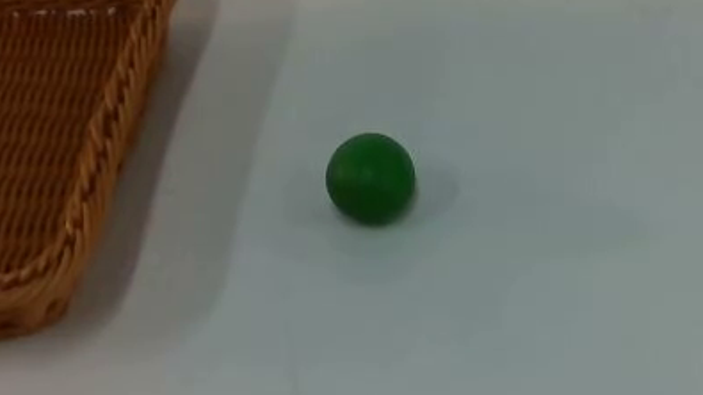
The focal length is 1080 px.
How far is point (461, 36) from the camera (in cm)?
64.9
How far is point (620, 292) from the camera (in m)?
0.514
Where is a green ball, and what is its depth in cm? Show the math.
Location: (369, 180)
Opposite edges: (339, 146), (405, 213)
Span in the image = √((405 − 339)² + (213 − 146)²) = 94 px
True span ≈ 4.6 cm
Depth = focal length × true span ÷ span in the image = 1080 × 4.6 ÷ 94 = 52.9 cm
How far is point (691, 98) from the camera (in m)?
0.605
